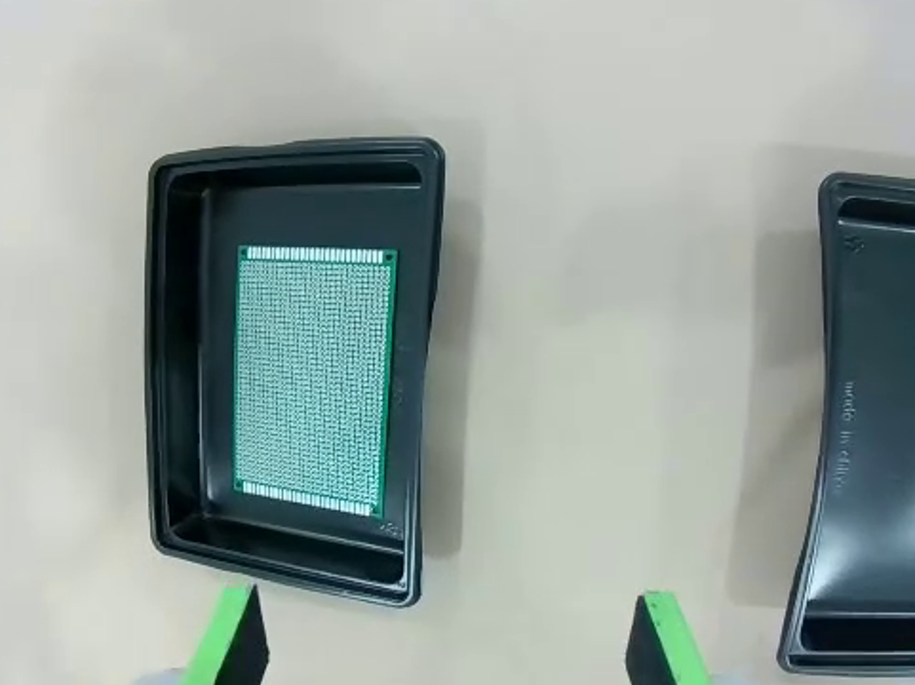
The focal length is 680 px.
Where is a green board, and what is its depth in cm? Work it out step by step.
Location: (314, 379)
Edges: (308, 504), (318, 247)
Span in pixels = √((318 - 308)² + (504 - 247)²) = 257 px
Real span ≈ 11.9 cm
Depth = focal length × real span / span in pixels = 680 × 11.9 / 257 = 31.5 cm
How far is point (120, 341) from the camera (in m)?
0.338
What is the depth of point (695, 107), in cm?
23.9
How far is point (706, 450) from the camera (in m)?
0.260
